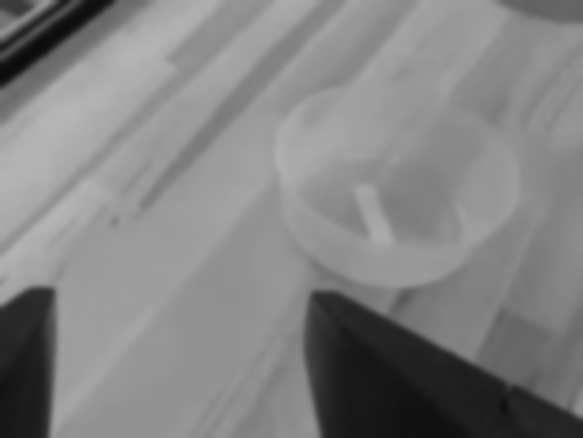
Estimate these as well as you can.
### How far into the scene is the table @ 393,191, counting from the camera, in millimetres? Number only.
430

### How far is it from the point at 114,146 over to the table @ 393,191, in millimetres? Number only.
163

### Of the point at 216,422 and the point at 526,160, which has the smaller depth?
point at 216,422

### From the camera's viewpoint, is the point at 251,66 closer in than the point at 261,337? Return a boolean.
False

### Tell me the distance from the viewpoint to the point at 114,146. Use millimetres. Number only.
433

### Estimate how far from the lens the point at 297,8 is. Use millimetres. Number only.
546

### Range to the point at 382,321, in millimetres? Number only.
98

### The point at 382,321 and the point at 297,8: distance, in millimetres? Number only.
478

